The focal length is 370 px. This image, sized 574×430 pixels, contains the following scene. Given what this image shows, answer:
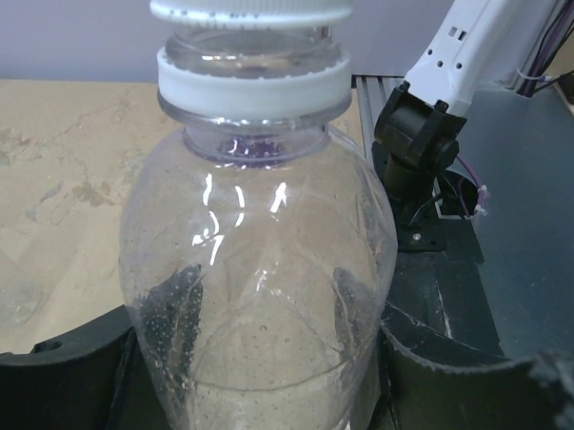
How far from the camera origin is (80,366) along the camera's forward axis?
2.38 inches

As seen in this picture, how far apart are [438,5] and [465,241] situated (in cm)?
40.0

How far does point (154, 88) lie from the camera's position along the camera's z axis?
680 mm

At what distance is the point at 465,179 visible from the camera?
513mm

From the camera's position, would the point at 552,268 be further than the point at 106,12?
No

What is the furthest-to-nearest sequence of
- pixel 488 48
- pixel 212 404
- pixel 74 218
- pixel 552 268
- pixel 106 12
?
1. pixel 106 12
2. pixel 74 218
3. pixel 552 268
4. pixel 488 48
5. pixel 212 404

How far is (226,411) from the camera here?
2.43 inches

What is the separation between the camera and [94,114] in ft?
2.064

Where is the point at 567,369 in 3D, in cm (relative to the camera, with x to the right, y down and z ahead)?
(2.5, 1.4, 3.3)

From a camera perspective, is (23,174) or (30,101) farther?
(30,101)

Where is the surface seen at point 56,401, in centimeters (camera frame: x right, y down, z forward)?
(-3.4, 2.7, 5.4)

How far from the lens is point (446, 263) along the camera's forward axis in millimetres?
429

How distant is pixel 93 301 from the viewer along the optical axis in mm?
407

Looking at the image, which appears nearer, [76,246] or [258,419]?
[258,419]

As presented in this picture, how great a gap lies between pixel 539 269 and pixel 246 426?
1.533 feet

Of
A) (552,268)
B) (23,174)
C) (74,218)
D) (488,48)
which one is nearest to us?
(488,48)

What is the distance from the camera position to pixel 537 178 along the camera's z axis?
1.695ft

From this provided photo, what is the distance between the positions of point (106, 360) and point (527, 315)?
43.7 cm

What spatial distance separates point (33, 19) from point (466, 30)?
2.296ft

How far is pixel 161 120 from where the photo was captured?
0.617 m

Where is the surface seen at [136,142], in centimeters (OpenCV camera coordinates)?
(-23.6, -11.4, 58.2)

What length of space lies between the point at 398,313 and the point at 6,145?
688mm

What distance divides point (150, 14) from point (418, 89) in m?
0.487
